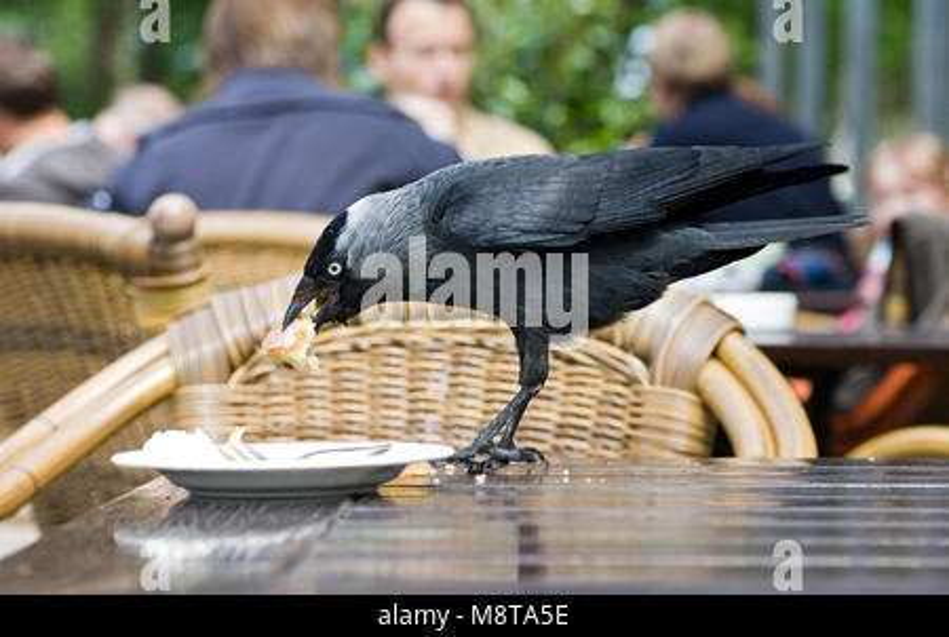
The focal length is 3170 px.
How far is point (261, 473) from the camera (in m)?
2.713
